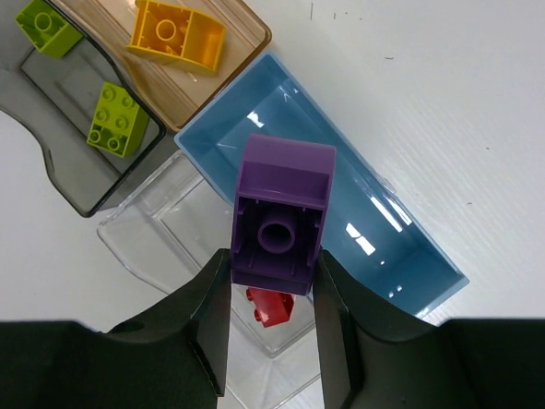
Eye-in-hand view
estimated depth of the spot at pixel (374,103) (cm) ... 26
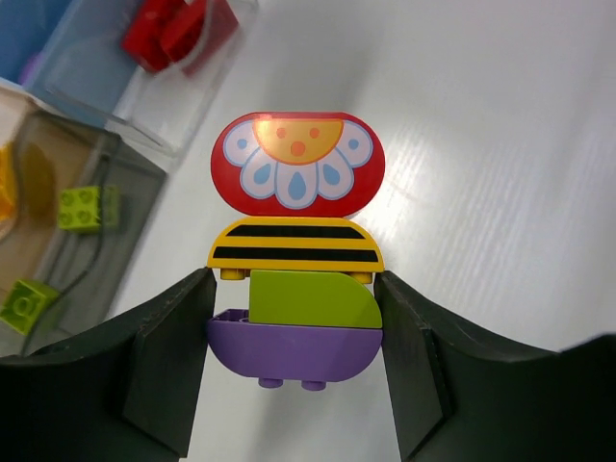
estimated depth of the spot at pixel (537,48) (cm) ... 27
